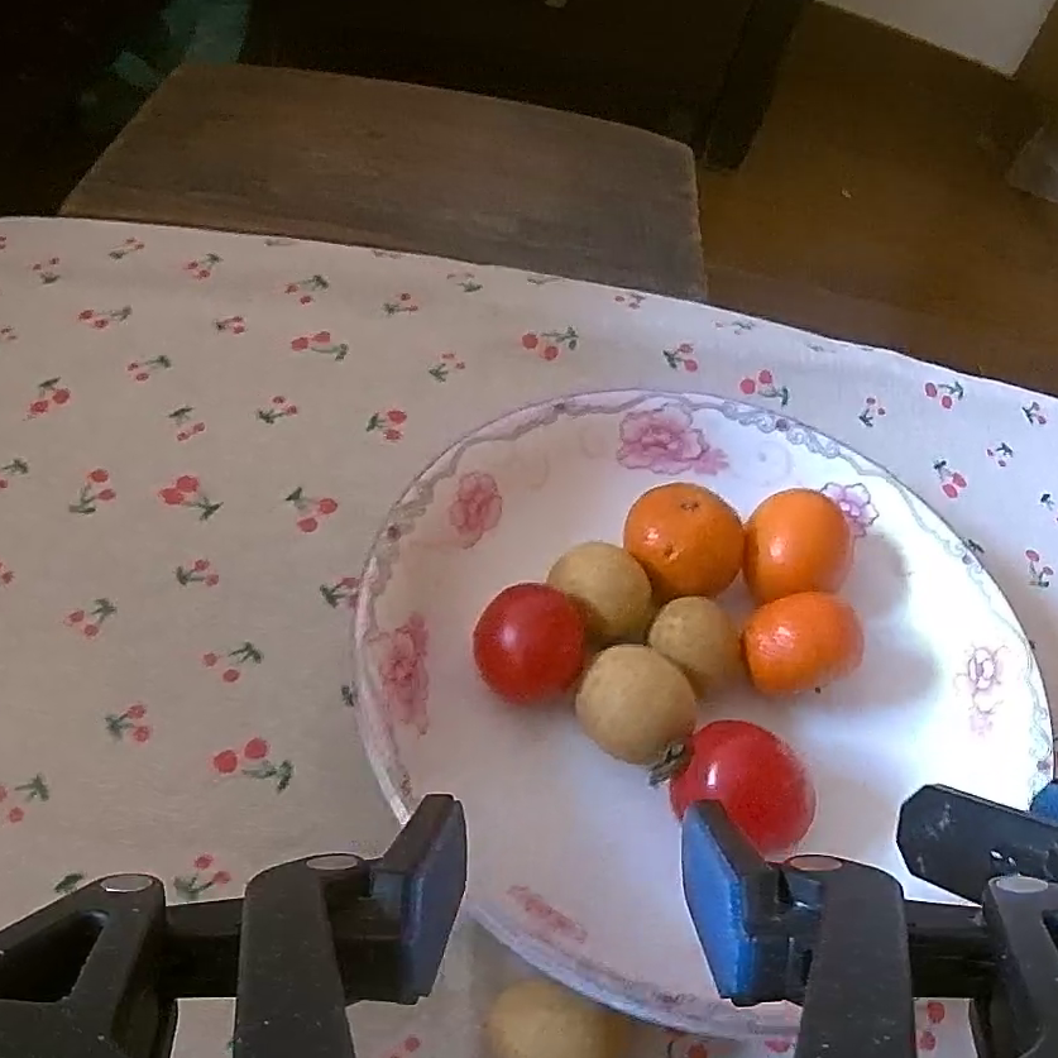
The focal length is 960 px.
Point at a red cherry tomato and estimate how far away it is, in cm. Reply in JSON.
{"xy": [530, 630], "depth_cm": 22.2}
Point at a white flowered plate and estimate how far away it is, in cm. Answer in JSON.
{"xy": [571, 841], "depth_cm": 21.7}
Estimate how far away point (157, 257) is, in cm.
30.5
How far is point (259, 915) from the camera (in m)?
0.090
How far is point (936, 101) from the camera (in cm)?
112.0
